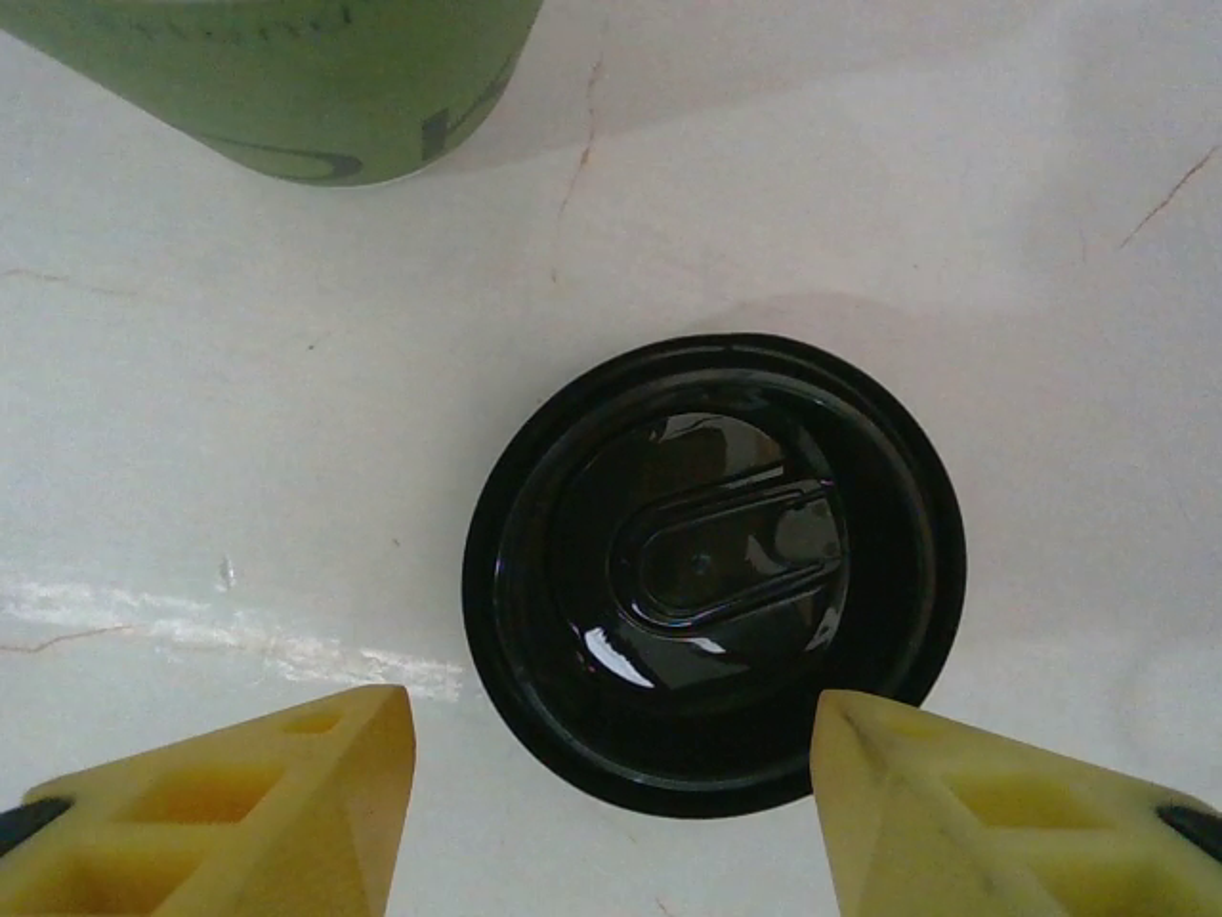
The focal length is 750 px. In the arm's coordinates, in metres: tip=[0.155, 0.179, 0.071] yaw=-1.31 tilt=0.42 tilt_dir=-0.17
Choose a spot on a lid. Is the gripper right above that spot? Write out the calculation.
Lid: at (711, 574)
Spot straight below the gripper: (568, 616)
Gap right in the picture ≈ 0.028 m
Gap up in the picture ≈ 0.006 m
Picture right, in the arm's axes = (cos(yaw), sin(yaw)) = (cos(-1.31), sin(-1.31)) = (0.258, -0.966)
Picture up, in the arm's axes = (-sin(yaw), cos(yaw)) = (0.966, 0.258)
Move = gap right · picture right + gap up · picture up = 0.028 · (0.258, -0.966) + 0.006 · (0.966, 0.258) = (0.013, -0.025) m
New position = tip + move = (0.155, 0.179) + (0.013, -0.025) = (0.168, 0.154) m
Distance to move = √(0.013² + (-0.025)²) = 0.028 m
Lined up (within 0.02 m)? 0.028 ≥ 0.02, so no
